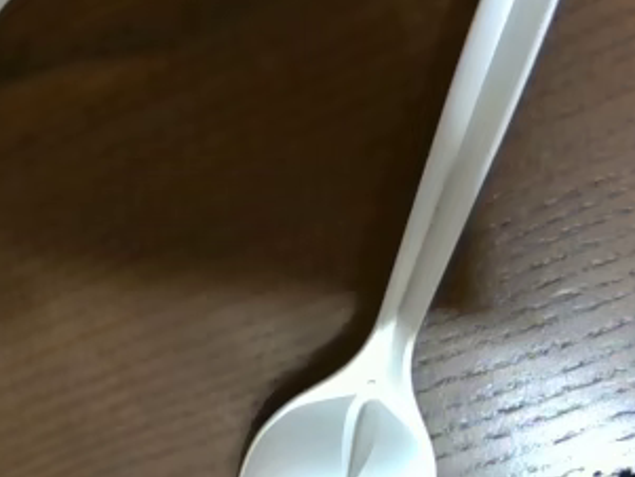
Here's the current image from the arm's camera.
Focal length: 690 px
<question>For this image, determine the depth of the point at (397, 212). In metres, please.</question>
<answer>0.12 metres.</answer>
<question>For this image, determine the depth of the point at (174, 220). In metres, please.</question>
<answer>0.12 metres.</answer>
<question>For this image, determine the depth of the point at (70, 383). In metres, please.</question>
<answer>0.13 metres.</answer>
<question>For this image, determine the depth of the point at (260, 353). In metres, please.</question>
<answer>0.13 metres.</answer>
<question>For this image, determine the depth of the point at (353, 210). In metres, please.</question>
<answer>0.12 metres.</answer>
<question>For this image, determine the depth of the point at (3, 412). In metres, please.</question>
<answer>0.13 metres.</answer>
